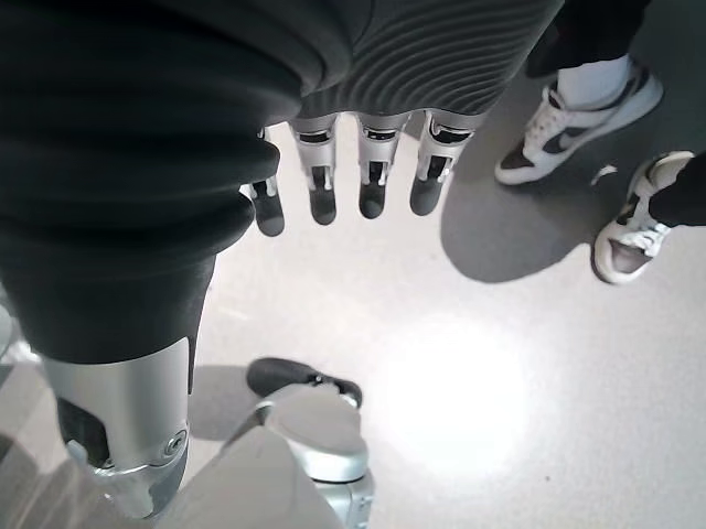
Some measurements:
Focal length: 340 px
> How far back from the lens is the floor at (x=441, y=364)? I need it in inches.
about 23.5 inches
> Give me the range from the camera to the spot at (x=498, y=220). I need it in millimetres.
about 660 millimetres
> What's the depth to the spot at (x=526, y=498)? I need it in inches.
about 21.8 inches
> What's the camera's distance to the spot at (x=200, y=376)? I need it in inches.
about 22.8 inches
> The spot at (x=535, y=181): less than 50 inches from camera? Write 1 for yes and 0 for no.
1
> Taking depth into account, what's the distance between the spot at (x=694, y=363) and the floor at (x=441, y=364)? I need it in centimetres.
about 47.1 centimetres
